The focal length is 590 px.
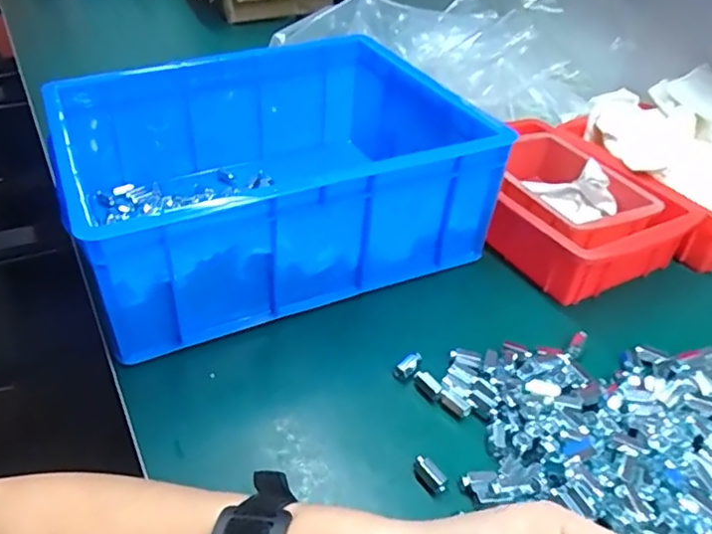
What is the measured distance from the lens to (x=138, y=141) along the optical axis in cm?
60.8

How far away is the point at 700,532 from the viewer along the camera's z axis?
13.85 inches

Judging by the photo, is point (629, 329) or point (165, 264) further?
point (629, 329)

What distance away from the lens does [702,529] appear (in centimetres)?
35.4

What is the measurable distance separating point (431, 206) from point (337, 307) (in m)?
0.111

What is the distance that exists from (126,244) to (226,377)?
0.129 metres

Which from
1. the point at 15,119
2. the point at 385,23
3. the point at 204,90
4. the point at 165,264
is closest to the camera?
the point at 165,264

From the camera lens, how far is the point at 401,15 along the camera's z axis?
69.0 centimetres

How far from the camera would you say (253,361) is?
1.455ft

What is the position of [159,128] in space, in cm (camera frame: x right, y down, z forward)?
(-20.9, -14.7, 60.1)

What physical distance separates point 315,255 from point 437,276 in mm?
122

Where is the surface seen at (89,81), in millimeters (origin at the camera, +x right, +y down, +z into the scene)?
(-246, -172, 515)

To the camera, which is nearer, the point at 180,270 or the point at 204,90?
the point at 180,270

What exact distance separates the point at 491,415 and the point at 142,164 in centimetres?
45.8

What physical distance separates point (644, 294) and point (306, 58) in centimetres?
39.0

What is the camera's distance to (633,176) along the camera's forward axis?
54.8 centimetres

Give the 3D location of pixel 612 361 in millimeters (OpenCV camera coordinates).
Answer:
(190, 70, 468)

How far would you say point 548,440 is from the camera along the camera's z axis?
385 millimetres

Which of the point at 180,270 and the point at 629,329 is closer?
the point at 180,270

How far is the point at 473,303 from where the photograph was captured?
0.495m

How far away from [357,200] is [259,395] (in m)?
0.160

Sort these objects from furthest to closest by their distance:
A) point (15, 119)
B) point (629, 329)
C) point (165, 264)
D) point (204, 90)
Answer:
point (15, 119), point (204, 90), point (629, 329), point (165, 264)

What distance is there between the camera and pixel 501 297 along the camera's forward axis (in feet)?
1.654
